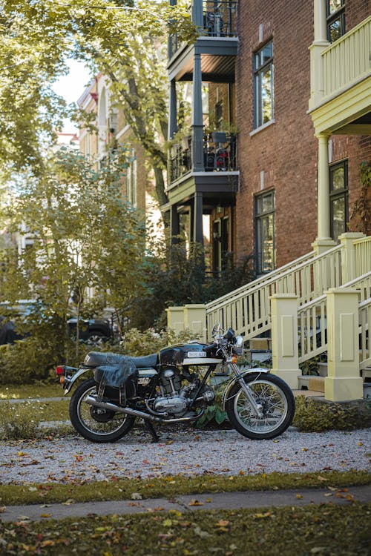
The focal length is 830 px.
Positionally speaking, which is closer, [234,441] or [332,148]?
[234,441]

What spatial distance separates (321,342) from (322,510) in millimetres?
5623

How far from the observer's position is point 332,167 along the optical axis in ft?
48.8

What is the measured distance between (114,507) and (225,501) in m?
0.79

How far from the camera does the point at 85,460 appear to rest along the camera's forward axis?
25.3 ft

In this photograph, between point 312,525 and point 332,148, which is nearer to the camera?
point 312,525

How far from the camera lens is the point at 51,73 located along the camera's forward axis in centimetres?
2294

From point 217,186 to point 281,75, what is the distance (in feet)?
12.0

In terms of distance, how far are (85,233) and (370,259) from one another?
637cm

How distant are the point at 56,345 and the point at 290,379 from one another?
7.30 m

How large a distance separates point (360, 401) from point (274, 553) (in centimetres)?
495

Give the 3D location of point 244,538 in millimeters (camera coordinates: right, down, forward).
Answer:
(353, 1561, 4973)

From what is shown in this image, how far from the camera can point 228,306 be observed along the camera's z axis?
46.4 feet

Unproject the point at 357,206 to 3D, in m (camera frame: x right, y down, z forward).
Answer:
(2.81, -1.17, 13.61)

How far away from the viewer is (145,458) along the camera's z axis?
775 centimetres

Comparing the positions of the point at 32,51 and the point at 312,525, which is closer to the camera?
the point at 312,525

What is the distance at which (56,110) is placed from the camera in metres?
27.2

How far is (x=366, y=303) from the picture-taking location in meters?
9.71

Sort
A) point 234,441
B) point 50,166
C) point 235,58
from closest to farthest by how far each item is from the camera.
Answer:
point 234,441, point 235,58, point 50,166

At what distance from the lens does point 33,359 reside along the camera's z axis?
1666 cm

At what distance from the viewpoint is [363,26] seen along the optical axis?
39.2 ft

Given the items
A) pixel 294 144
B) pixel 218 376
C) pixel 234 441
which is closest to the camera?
pixel 234 441

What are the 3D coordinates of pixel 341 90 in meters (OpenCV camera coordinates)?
(2.33, -2.81, 12.41)
